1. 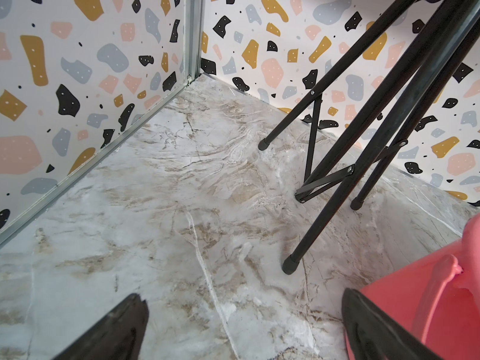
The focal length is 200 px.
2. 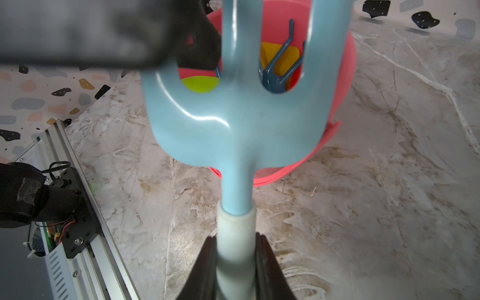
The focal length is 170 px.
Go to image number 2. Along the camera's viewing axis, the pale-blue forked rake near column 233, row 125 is 2.2 inches out.
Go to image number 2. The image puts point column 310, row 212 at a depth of 10.4 inches.
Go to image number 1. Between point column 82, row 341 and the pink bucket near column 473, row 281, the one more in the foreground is point column 82, row 341.
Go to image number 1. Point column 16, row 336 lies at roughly 7.3 inches from the camera.
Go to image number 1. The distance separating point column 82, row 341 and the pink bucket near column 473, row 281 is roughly 8.4 inches.
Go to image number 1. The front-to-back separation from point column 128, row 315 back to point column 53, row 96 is 7.8 inches.
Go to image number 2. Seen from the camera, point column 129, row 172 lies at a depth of 15.0 inches.
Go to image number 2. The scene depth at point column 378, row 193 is 10.1 inches.
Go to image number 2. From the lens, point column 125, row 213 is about 13.4 inches away.
